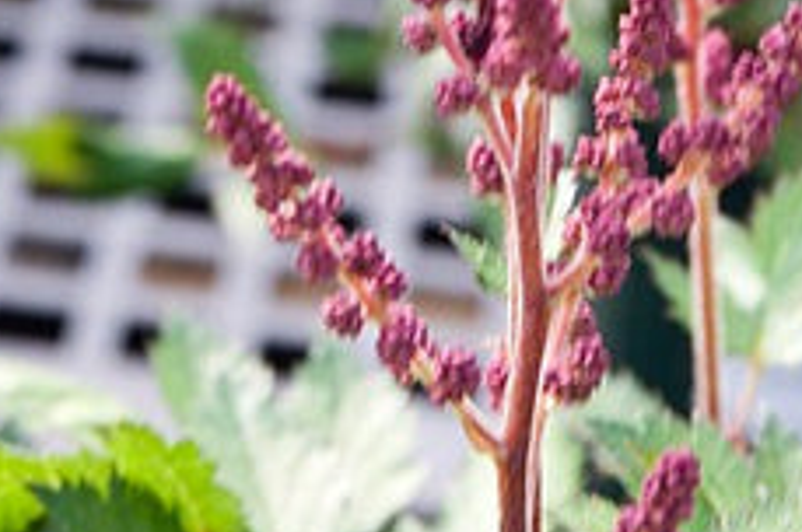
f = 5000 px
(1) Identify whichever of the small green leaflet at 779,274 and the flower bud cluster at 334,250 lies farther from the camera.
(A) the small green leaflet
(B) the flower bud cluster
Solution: (A)
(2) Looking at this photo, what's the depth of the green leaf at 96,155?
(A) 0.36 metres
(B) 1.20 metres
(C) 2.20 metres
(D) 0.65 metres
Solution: (B)
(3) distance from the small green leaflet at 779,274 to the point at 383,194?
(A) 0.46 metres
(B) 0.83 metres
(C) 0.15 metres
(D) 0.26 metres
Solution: (A)
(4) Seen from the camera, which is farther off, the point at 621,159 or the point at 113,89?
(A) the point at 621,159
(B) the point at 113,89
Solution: (B)
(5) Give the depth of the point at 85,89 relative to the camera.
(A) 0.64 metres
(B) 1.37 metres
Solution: (B)
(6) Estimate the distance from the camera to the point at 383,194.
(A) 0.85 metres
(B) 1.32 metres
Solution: (B)
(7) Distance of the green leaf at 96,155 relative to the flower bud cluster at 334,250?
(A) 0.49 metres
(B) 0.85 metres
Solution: (A)
